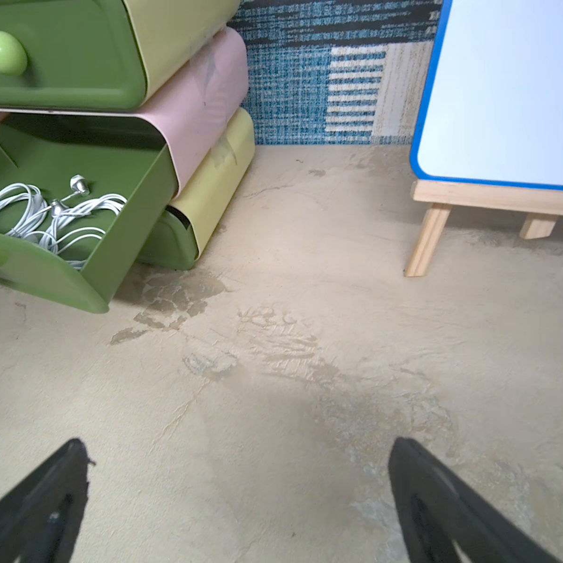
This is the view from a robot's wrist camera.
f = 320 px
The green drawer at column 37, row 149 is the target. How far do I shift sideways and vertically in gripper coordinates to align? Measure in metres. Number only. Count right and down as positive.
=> (-0.224, -0.052)
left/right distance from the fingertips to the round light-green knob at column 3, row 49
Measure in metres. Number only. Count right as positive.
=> -0.163
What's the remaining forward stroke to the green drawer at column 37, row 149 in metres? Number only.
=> 0.301
